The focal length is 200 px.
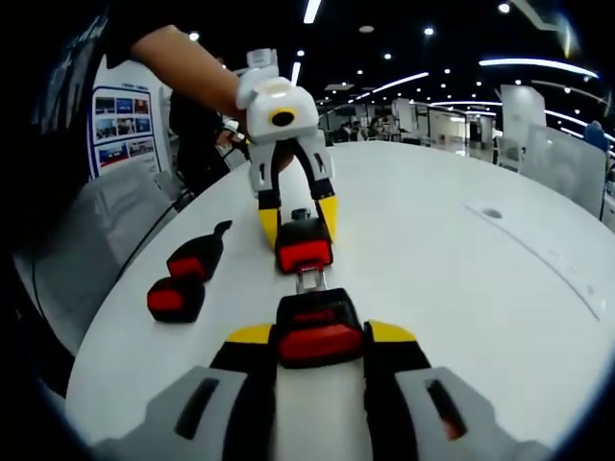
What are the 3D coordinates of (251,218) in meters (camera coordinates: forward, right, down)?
(0.321, -0.104, -0.028)

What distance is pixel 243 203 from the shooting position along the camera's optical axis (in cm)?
40.3

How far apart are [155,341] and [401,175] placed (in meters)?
0.54

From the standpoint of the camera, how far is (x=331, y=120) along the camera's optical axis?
5410 millimetres

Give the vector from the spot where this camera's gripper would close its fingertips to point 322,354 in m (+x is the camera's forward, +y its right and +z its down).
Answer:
(-0.029, 0.000, 0.003)

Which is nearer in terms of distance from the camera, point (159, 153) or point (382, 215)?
point (382, 215)

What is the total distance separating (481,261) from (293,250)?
0.19m

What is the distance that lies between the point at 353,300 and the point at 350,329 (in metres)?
0.05

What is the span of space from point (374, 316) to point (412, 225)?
151 mm

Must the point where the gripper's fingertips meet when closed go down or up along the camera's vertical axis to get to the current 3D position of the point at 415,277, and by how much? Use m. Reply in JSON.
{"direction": "up", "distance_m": 0.025}

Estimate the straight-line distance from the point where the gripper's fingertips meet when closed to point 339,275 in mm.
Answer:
61

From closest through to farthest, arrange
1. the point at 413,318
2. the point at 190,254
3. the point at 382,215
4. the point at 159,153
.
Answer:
the point at 413,318, the point at 190,254, the point at 382,215, the point at 159,153

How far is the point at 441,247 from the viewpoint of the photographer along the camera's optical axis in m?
0.19

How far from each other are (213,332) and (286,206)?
9.83 inches

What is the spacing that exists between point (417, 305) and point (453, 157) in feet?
2.82

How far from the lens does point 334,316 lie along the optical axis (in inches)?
4.18

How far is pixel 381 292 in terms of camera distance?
0.498 ft

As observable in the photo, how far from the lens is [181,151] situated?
884 millimetres

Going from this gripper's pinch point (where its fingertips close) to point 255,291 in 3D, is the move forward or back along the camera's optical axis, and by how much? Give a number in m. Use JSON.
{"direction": "forward", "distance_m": 0.045}

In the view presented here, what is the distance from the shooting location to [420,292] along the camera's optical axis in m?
0.14

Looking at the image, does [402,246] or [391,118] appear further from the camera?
[391,118]

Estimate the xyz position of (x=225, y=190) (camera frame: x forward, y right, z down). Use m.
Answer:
(0.545, -0.263, -0.132)

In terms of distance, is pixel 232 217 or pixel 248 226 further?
pixel 232 217

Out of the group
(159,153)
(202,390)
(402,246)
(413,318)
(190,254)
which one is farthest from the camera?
(159,153)

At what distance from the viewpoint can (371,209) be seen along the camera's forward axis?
292 mm

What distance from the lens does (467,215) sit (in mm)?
243

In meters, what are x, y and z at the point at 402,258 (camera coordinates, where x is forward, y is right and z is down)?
(0.185, 0.085, 0.023)
